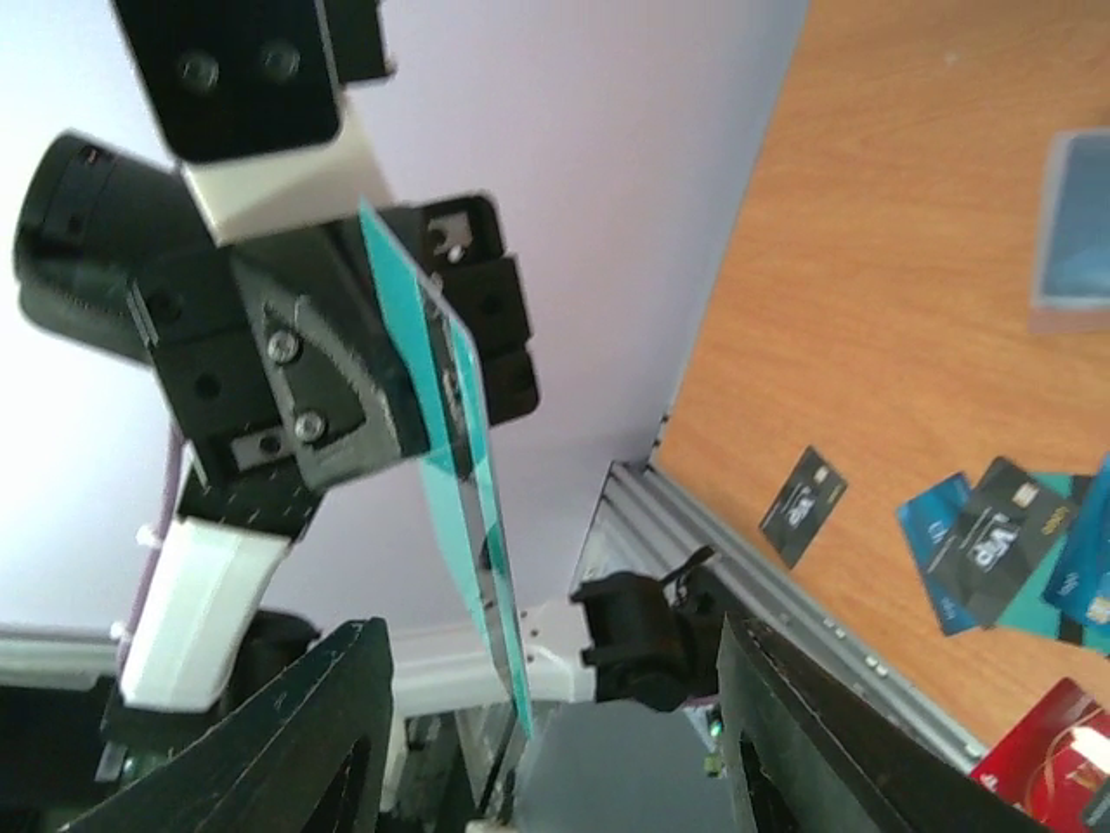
[request] To bring the camera into contact with one of the black card at (803, 504) or the teal VIP card at (434, 342), which needs less travel?
[reply] The teal VIP card
[request] To centre the black card at (803, 504) in the photo, should the camera be panned left or right?
[reply] Right
[request] Making a two-panel strip of the teal VIP card at (434, 342) and the black card at (803, 504) arranged as they are in the photo, which panel goes on the right, the black card at (803, 504) or the teal VIP card at (434, 342)?
[reply] The black card
[request] Using a depth slice that isolates whichever of the black card at (803, 504) and the teal VIP card at (434, 342) is nearer, would the slice contain the teal VIP card at (434, 342)?
[reply] Yes
[request] If paint floods the photo upward from the bottom, does the black card at (803, 504) stay clear of it longer than the teal VIP card at (434, 342)?
[reply] No
